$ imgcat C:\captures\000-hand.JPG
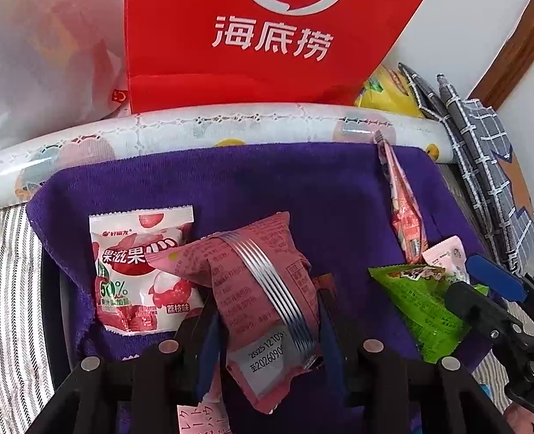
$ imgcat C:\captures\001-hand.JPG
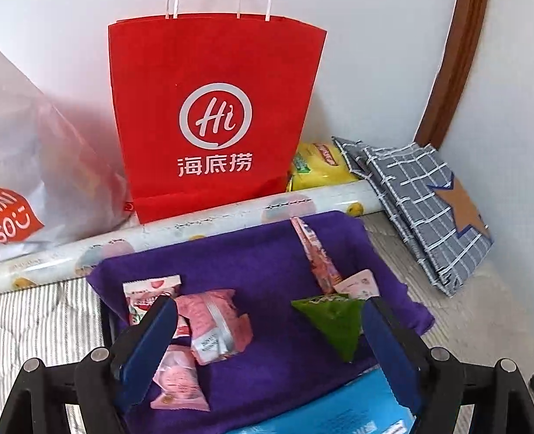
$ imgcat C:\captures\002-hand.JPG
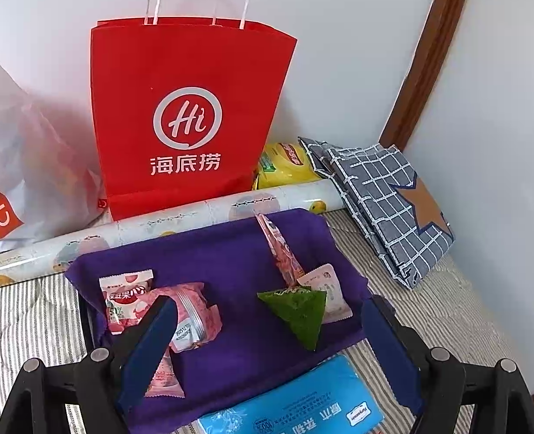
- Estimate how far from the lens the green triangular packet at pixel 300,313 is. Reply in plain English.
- The distance between the camera and the green triangular packet at pixel 300,313 comes out to 27.1 centimeters.
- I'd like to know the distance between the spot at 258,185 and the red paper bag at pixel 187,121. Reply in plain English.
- Measured in 3D, the distance from the spot at 258,185 to the red paper bag at pixel 187,121 is 17.8 centimeters.
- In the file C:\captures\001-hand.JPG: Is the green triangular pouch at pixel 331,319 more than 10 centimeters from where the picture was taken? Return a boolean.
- True
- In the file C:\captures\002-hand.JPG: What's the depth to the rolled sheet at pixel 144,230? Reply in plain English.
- The z-distance from the camera to the rolled sheet at pixel 144,230 is 30.3 centimeters.
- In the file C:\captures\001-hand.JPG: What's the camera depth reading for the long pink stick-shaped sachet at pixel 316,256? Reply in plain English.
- The depth of the long pink stick-shaped sachet at pixel 316,256 is 31.8 centimeters.
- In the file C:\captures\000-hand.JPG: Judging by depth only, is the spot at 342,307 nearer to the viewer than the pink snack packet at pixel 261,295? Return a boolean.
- False
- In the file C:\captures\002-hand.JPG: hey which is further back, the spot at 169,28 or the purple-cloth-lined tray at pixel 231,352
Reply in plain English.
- Of the spot at 169,28 and the purple-cloth-lined tray at pixel 231,352, the more remote from the camera is the purple-cloth-lined tray at pixel 231,352.
